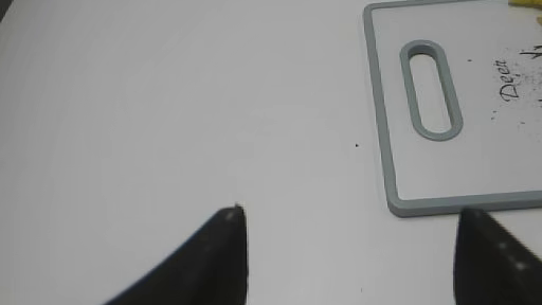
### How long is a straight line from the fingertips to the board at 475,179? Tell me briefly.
The board at 475,179 lies roughly 10.9 inches from the fingertips.

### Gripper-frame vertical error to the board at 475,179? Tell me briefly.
Move the gripper 4.3 inches down.

